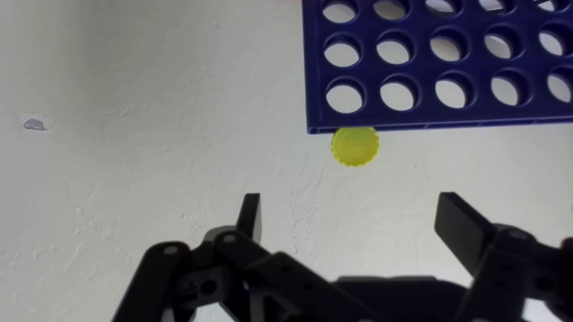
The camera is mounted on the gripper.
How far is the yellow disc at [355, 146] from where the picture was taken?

216 millimetres.

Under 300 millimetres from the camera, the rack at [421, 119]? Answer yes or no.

Yes.

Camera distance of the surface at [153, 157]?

293 millimetres.

